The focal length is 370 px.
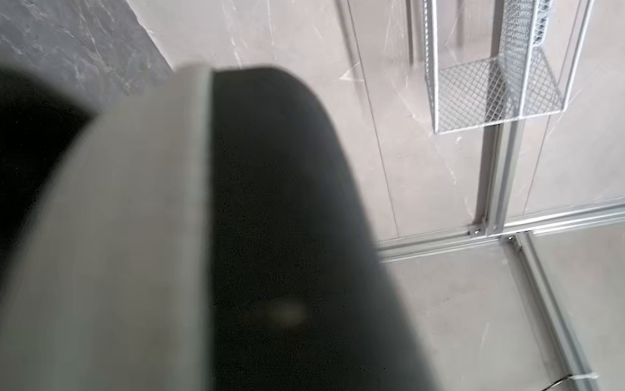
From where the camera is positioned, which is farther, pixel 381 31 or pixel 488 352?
pixel 488 352

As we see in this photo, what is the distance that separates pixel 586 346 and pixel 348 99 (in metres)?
0.585

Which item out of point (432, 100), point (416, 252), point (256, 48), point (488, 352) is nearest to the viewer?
point (432, 100)

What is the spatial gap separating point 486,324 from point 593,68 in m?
0.444

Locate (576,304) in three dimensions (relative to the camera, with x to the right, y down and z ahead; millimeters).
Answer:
(486, 191, 714)

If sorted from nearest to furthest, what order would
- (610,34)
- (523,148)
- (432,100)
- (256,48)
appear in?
(432,100) → (256,48) → (610,34) → (523,148)

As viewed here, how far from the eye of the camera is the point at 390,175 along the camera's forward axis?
2.244 ft

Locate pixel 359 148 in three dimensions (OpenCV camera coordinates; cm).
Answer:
(7.5, -7.1, 62.9)

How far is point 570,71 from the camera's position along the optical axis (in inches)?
21.16

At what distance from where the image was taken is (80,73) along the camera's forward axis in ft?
1.016

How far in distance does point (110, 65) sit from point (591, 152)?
74.0 centimetres

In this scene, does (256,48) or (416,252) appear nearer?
(256,48)

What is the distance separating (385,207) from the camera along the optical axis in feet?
2.485

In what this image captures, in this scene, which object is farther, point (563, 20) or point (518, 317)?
point (518, 317)

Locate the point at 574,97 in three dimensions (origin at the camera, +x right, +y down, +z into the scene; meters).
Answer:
(0.379, -0.132, 0.582)

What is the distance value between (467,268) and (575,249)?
20.0cm

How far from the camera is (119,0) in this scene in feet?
1.257

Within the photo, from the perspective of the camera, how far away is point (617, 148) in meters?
0.668

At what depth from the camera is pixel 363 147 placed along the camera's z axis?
627mm

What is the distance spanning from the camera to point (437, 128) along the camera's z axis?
441 mm

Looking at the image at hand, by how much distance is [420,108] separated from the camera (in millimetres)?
576

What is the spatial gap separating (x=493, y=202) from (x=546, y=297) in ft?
0.638

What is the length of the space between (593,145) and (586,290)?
25.5cm
